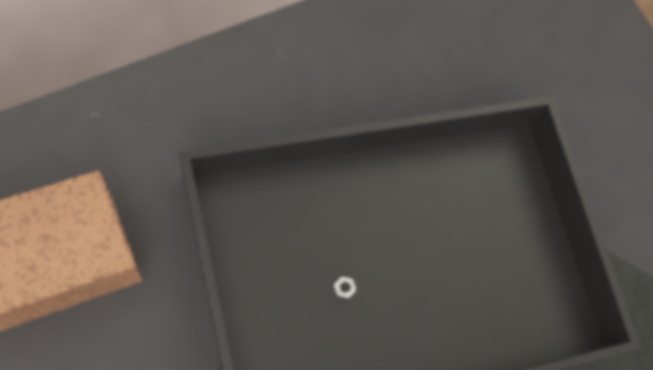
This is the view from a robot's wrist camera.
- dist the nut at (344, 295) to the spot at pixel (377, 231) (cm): 4
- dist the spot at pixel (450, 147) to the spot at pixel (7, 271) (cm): 24
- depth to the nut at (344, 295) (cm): 32
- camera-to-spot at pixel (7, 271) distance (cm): 27
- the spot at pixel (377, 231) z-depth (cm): 34
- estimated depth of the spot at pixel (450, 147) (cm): 37
